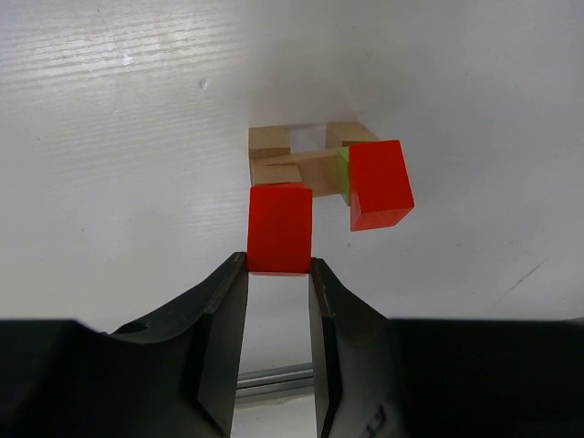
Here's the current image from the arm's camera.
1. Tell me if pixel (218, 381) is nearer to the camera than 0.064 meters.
No.
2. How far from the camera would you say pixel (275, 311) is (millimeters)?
330 millimeters.
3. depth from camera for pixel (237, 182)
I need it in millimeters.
267 millimeters.
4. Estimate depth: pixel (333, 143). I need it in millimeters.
232 millimeters.
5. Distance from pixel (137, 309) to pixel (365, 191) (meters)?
0.243 meters.
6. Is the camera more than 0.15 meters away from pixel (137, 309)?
Yes.
